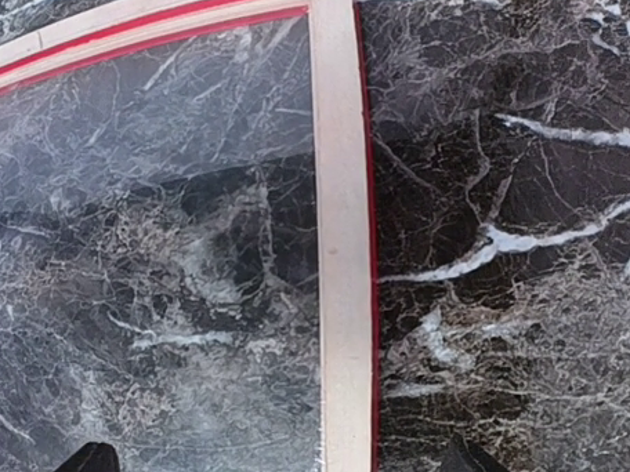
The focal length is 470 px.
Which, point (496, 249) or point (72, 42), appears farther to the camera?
point (72, 42)

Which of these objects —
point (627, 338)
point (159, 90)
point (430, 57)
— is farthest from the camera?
point (159, 90)

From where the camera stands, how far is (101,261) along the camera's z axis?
0.652 ft

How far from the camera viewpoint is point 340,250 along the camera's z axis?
0.17m

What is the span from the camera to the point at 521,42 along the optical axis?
0.548 feet

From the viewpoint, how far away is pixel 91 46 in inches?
8.47

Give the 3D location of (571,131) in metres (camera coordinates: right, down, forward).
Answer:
(0.098, -0.039, 0.160)

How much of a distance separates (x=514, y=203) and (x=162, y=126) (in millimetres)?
150

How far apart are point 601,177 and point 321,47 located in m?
0.12

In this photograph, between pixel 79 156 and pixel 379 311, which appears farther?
pixel 79 156

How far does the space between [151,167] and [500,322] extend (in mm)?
156

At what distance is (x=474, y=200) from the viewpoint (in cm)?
16.6

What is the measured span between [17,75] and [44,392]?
18.0cm

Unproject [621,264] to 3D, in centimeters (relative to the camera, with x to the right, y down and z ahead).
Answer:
(11.3, 1.1, 15.0)

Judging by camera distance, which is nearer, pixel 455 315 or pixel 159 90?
pixel 455 315

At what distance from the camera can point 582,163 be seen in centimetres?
15.7

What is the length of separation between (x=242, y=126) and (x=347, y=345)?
0.10 m

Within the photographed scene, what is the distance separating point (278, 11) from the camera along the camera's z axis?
192 millimetres

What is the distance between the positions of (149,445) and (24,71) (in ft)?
0.70

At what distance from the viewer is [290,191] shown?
18.2 centimetres

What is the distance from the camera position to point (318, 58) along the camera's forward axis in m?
0.18

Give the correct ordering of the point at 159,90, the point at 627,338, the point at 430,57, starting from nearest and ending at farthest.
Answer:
the point at 627,338, the point at 430,57, the point at 159,90

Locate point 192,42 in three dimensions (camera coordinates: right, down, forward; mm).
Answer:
(-55, -90, 201)
